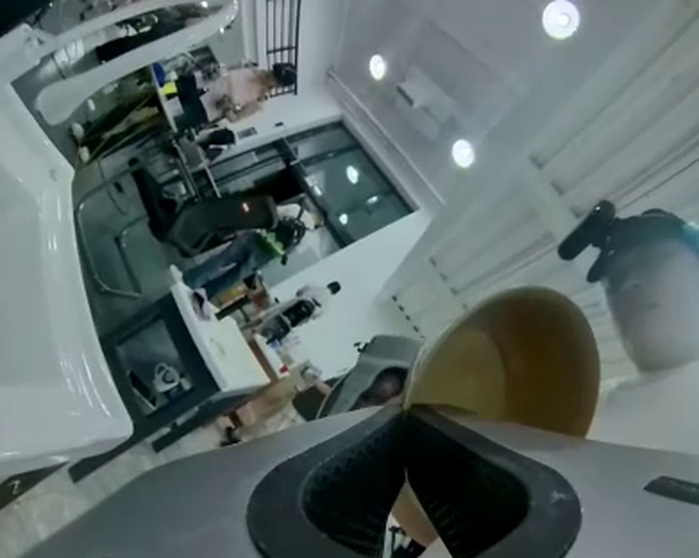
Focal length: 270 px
Operator: If I'm looking through this camera, how far away is the spot at (419,38)?
[A] 3.3 m [B] 5.2 m
Robot: [A]
Operator: The spot at (410,297) and the spot at (435,185): which of them is farther from the lens?
[A] the spot at (435,185) [B] the spot at (410,297)
Robot: [A]
Operator: Does the spot at (233,151) appear closer to the camera than the spot at (624,181) in this picture?
[A] No [B] Yes
Robot: [A]
Operator: How far does the spot at (433,254) lie from the point of view of this shot?
[A] 0.3 m [B] 0.6 m [C] 2.9 m [D] 1.3 m
Robot: [C]
Operator: What depth would a depth sensor at the camera report for the spot at (204,251)?
[A] 0.2 m [B] 1.7 m [C] 0.9 m [D] 0.4 m
Robot: [B]
